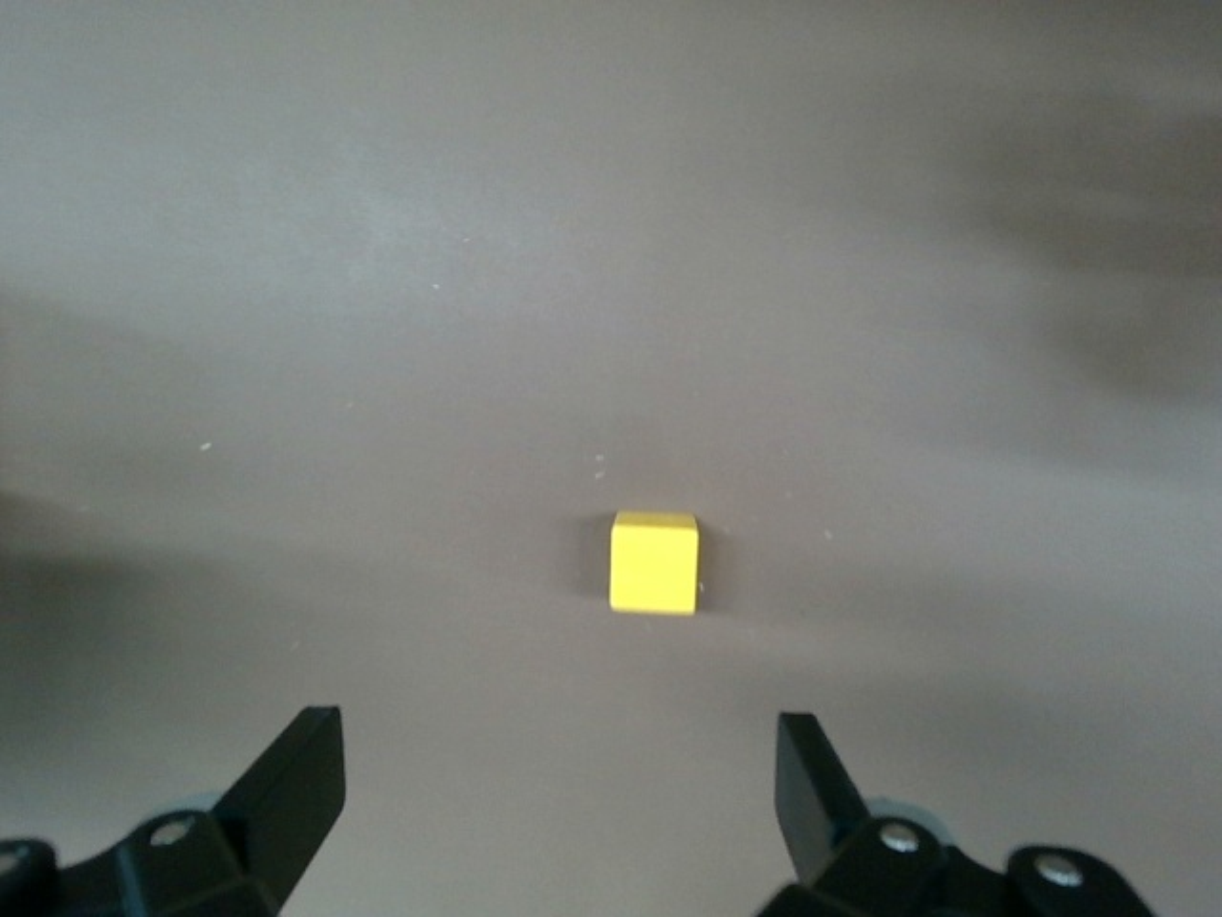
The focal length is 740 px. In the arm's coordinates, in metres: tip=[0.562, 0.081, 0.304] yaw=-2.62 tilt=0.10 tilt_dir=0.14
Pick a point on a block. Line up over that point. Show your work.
Block: at (655, 545)
Where the gripper would land: (637, 530)
Gap right in the picture ≈ 0.011 m
Gap up in the picture ≈ -0.010 m
Picture right, in the arm's axes = (cos(yaw), sin(yaw)) = (cos(-2.62), sin(-2.62)) = (-0.867, -0.498)
Picture up, in the arm's axes = (-sin(yaw), cos(yaw)) = (0.498, -0.867)
Move = gap right × picture right + gap up × picture up = 0.011 × (-0.867, -0.498) + (-0.010) × (0.498, -0.867) = (-0.015, 0.003) m
Target = tip + move = (0.562, 0.081) + (-0.015, 0.003) = (0.547, 0.084) m
Distance to move = √((-0.015)² + 0.003²) = 0.015 m
Lined up to begin with (within 0.02 m)? 0.015 < 0.02, so yes
